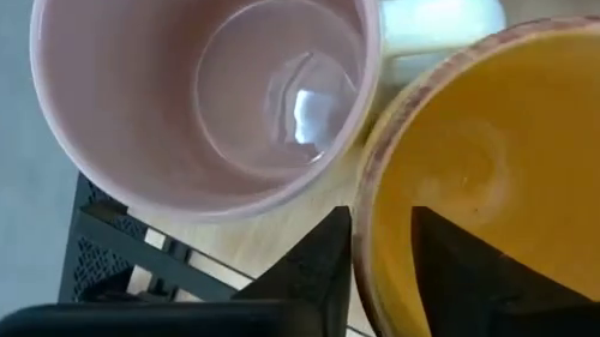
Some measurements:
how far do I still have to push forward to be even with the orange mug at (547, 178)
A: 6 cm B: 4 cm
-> B
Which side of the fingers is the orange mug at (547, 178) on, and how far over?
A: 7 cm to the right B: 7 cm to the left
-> A
